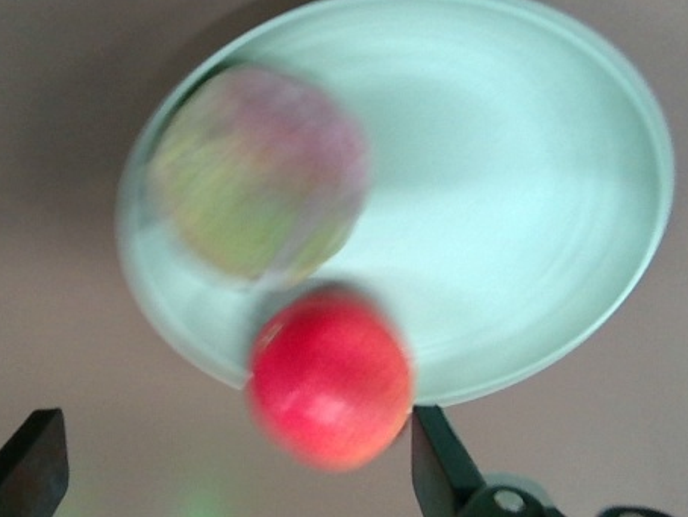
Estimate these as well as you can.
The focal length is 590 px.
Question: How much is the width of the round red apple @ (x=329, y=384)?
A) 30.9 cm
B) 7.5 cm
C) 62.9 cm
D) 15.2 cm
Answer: B

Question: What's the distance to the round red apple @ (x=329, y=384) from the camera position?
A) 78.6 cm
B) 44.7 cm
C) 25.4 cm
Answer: C

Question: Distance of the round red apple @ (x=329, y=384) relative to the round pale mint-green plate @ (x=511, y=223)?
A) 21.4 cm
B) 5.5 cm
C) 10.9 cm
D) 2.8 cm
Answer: C

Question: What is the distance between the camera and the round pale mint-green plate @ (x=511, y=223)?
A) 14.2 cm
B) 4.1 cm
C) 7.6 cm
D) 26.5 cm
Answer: D

